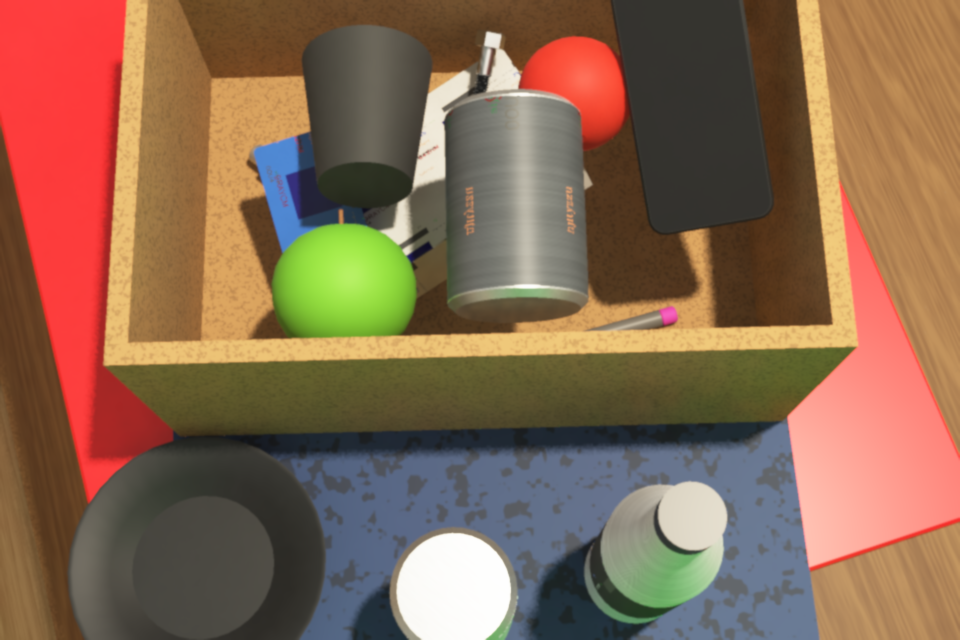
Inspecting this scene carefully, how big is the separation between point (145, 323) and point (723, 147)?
329 millimetres

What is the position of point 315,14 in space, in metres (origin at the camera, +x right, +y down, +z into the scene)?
(-0.103, -0.191, 0.803)

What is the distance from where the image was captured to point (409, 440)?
31.75 inches

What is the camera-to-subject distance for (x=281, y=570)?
776 mm

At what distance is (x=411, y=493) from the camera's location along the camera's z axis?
79.7 cm

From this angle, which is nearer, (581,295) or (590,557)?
(581,295)

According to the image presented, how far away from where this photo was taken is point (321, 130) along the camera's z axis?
714 mm

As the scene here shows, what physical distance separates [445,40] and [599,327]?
212mm

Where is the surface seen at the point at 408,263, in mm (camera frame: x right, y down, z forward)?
(-40, -32, 717)

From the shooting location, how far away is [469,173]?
0.659 meters

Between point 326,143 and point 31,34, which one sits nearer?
point 326,143

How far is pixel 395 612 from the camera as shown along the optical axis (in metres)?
0.659

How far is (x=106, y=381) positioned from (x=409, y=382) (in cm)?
23.6

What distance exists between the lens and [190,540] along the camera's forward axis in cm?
78.4

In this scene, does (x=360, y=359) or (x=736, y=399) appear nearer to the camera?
(x=360, y=359)

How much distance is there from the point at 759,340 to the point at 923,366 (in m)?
0.911

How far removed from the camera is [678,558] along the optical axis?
58.7 cm

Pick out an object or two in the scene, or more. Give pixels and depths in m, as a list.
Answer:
- bolt (487, 57): 0.777 m
